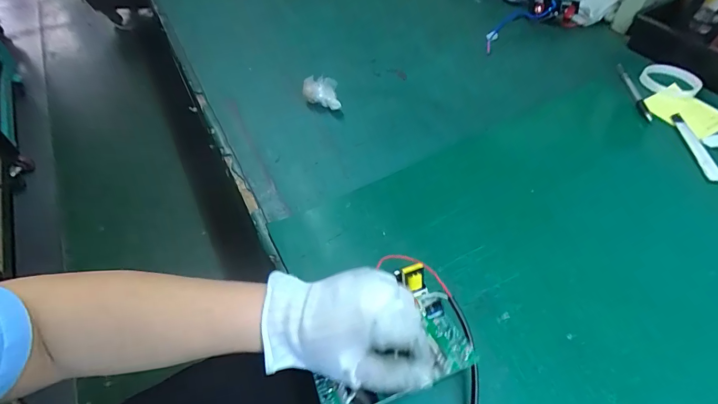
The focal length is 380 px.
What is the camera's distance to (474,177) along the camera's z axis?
51.5 cm

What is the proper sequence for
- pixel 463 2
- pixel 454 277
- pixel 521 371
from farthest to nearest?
pixel 463 2
pixel 454 277
pixel 521 371

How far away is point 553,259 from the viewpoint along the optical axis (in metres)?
0.450

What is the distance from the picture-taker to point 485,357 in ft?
1.226

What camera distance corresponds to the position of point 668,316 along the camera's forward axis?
0.408 m

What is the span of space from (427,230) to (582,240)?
0.189 m

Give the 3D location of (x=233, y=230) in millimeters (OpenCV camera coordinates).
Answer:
(-615, 141, 1879)

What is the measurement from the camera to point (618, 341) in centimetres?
39.0

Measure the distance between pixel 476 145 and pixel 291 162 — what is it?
0.261 meters

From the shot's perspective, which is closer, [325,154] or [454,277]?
[454,277]

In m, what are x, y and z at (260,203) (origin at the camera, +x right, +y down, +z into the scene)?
(-0.128, 0.002, 0.501)

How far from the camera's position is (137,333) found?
0.306 meters

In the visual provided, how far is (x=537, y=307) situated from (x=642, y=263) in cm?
15.1

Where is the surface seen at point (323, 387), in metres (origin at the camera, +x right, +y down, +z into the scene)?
(-0.030, 0.157, 0.324)

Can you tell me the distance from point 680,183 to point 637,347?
271 millimetres

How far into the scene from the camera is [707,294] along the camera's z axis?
1.395 feet

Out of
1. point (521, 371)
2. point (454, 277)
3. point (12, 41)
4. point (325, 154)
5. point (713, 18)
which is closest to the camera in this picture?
point (521, 371)

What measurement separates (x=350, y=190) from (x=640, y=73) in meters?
0.591

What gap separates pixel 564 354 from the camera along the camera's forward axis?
38.2 centimetres

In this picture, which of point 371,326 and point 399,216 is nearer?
point 371,326

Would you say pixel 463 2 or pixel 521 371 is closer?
pixel 521 371

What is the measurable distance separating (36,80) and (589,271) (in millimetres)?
2606

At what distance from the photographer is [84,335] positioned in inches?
11.85
